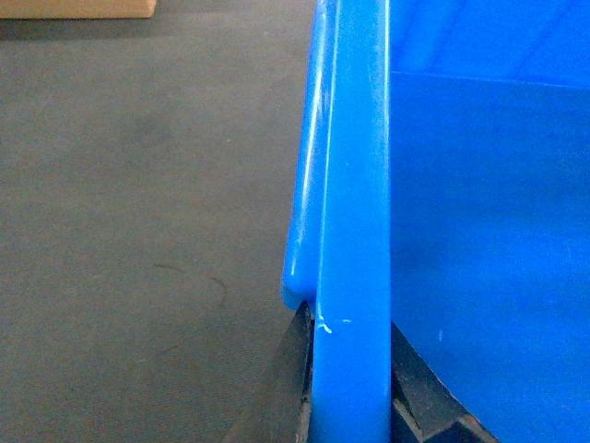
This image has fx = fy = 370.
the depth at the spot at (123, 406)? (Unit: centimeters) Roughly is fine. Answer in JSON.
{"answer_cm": 31}
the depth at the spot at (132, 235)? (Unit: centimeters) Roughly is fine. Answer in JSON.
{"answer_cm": 43}
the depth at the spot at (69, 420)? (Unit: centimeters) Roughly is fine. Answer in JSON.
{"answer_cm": 31}
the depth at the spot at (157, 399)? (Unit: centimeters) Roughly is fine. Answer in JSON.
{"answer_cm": 32}
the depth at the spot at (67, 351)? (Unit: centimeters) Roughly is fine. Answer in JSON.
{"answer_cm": 35}
